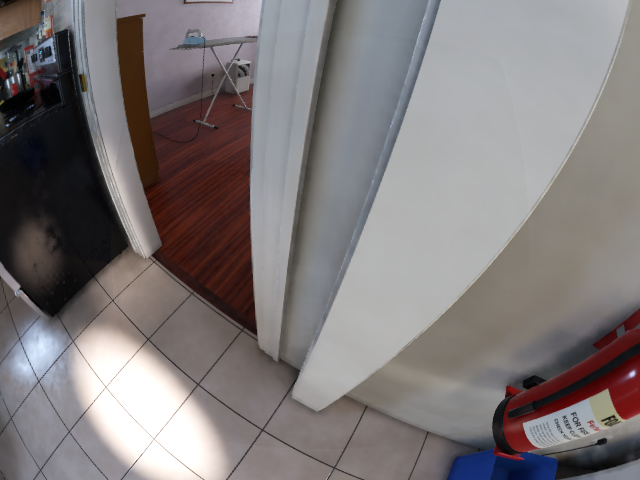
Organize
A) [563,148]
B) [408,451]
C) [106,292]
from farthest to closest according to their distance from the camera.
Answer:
[106,292] → [408,451] → [563,148]

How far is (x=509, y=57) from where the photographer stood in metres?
0.109

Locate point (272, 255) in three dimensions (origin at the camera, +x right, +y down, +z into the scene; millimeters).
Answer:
(-101, 33, 561)

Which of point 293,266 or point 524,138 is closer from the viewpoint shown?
point 524,138

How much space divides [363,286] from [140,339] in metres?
1.149

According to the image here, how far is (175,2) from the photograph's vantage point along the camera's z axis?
1759 mm

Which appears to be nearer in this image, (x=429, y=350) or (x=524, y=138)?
(x=524, y=138)

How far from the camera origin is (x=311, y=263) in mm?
535

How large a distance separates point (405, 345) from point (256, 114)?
0.414 m

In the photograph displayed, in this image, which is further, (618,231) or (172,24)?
(172,24)

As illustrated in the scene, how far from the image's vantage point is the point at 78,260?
0.938 m

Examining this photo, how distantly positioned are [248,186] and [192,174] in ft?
1.552

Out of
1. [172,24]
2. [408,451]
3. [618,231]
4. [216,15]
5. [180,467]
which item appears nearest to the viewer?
[618,231]

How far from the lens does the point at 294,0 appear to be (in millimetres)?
227

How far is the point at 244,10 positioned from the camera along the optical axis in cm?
261.6

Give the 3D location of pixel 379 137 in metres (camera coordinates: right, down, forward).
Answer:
(0.075, -0.129, 0.313)

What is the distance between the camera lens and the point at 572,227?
0.234 m

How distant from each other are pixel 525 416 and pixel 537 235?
1.206 ft

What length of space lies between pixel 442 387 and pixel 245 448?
74.2cm

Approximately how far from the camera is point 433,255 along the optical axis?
0.233 metres

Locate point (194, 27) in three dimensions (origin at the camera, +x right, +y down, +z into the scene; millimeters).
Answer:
(-1490, -2523, 2200)

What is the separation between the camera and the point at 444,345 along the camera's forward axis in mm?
492

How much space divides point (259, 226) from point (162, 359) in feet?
2.857
